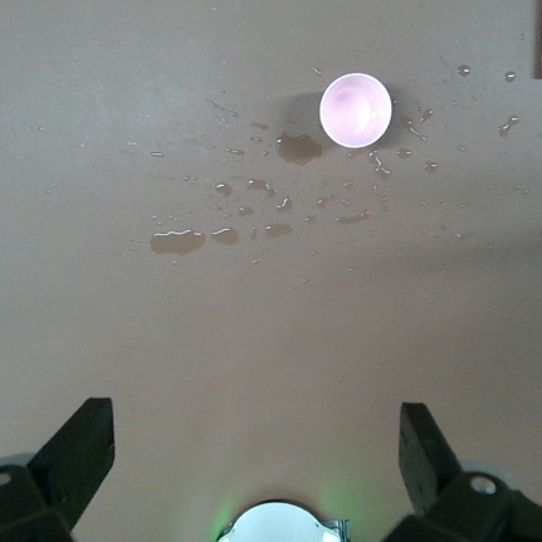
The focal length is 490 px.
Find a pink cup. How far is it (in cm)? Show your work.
Position in the image: (355, 105)
Edge pixels: (338, 143), (372, 77)
Apparent size = sqrt((372 - 338)^2 + (143 - 77)^2) = 74 px
Real size: about 8.3 cm
Distance = focal length * real size / apparent size = 490 * 8.3 / 74 = 55.0 cm
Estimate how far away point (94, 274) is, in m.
0.659
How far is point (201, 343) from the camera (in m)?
0.678
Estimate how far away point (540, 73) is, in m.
0.581
